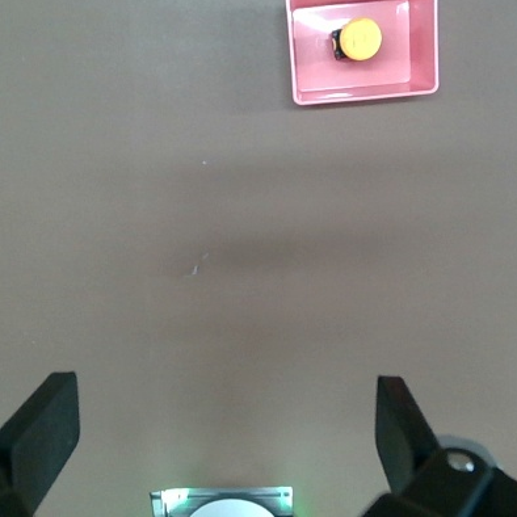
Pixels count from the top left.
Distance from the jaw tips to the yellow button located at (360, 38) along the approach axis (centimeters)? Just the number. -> 33.5
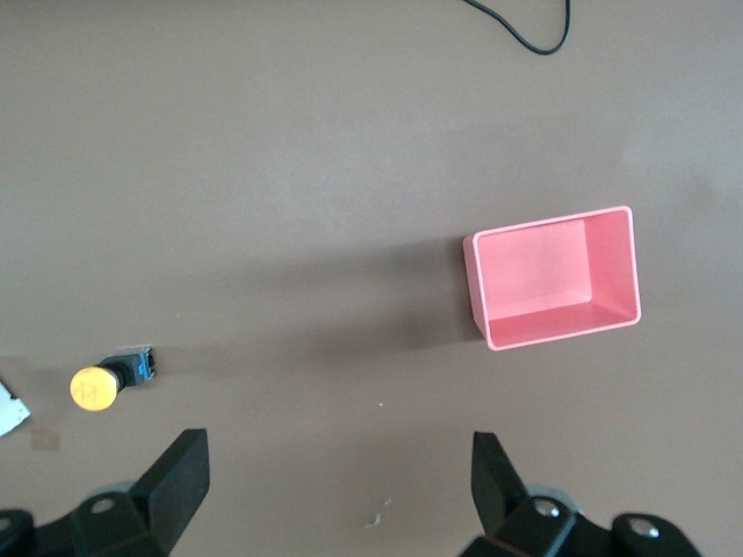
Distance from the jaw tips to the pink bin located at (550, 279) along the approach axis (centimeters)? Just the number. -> 30.9
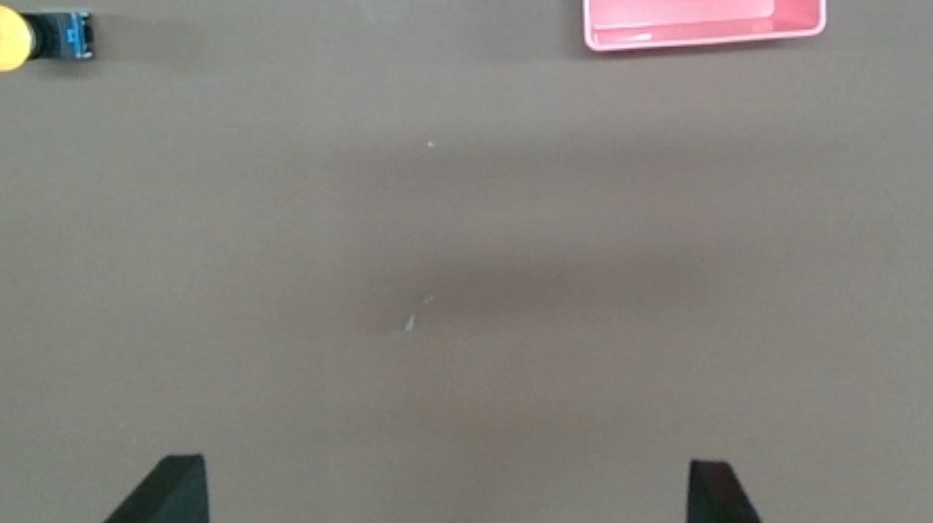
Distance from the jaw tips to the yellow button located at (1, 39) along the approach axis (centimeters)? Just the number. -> 32.7
